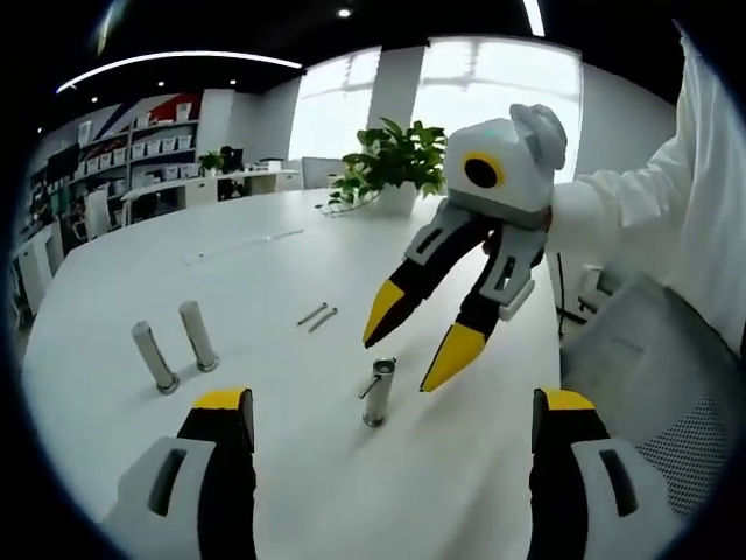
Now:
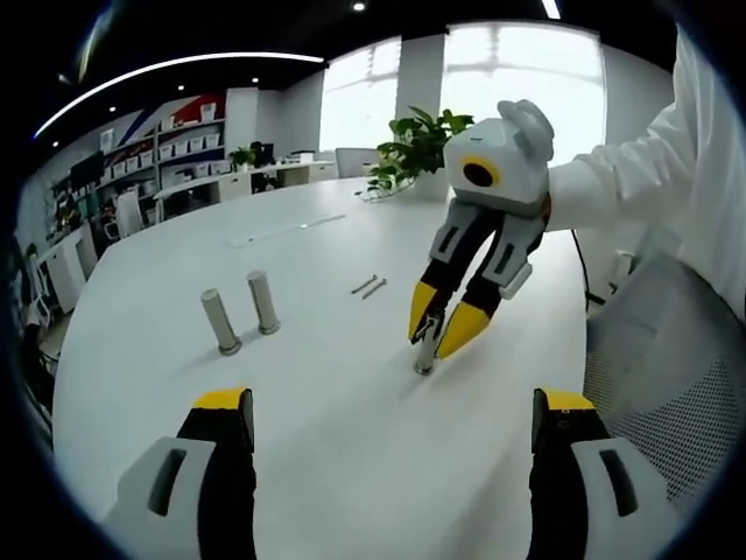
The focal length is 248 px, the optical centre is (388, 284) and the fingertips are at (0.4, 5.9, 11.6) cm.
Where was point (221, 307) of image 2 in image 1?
[153, 342]
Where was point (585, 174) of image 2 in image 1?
[589, 196]
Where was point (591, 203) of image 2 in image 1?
[595, 227]
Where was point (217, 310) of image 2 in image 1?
[149, 346]
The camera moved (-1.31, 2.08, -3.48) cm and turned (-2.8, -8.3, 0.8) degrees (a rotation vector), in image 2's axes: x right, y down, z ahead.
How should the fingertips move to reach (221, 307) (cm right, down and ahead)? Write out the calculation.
Match in image 1: (153, 342)
Lens distortion: too large to triangulate
Estimated depth ≈ 18.8 cm
Right of the camera ≈ -15.2 cm
Down from the camera ≈ 2.1 cm
From the fingertips = (right, down, depth) − fingertips = (-15.2, 2.1, 18.8) − (0.4, 5.9, 11.6) = (-15.6, -3.8, 7.2) cm
Between the fingers? no
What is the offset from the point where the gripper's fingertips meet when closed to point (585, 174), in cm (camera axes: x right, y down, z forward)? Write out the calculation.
Match in image 1: (589, 196)
Lens distortion: too large to triangulate
Estimated depth ≈ 16.6 cm
Right of the camera ≈ 19.4 cm
Down from the camera ≈ -10.8 cm
From the fingertips = (right, down, depth) − fingertips = (19.4, -10.8, 16.6) − (0.4, 5.9, 11.6) = (19.0, -16.7, 5.0) cm
Between the fingers? no
